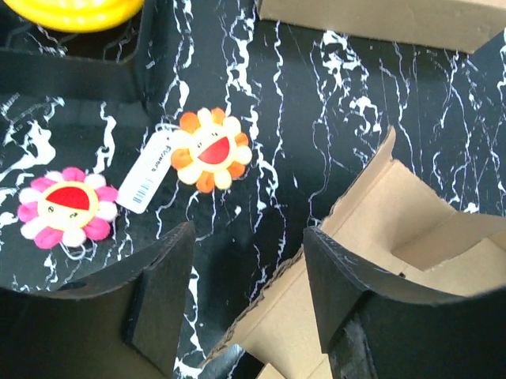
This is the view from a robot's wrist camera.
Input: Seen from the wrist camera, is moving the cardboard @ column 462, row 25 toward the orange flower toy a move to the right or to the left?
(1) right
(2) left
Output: 2
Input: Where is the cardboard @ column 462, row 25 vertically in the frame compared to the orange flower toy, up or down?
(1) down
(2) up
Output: 2
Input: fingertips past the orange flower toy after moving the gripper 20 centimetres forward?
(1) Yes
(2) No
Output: 1
